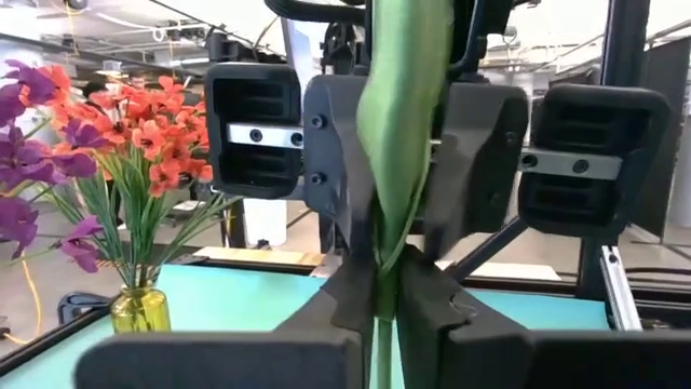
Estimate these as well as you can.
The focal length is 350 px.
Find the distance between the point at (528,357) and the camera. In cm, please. Depth: 3.5 cm.
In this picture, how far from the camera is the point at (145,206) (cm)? Somewhere near 37.9 cm.
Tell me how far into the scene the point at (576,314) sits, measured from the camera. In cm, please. Its depth is about 49.8 cm.
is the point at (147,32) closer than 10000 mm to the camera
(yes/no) Yes.
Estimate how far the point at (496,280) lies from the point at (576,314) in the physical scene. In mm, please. About 120 mm apart.
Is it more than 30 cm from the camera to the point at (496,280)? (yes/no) Yes.
